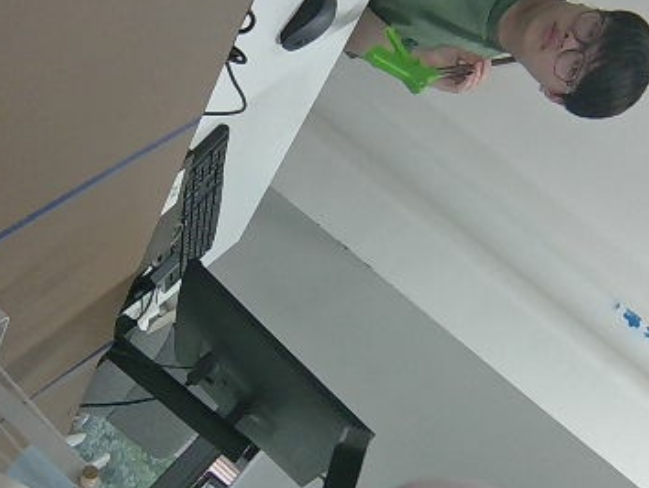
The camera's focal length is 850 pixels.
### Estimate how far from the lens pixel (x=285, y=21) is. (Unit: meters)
About 1.188 meters

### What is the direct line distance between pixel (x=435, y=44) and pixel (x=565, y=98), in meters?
About 0.270 meters

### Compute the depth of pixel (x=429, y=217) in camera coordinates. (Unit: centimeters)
About 272.2 centimeters

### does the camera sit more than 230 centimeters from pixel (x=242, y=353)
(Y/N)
N

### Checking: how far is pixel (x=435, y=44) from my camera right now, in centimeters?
About 167.3 centimeters

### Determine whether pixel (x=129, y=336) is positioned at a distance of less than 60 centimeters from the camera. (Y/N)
N

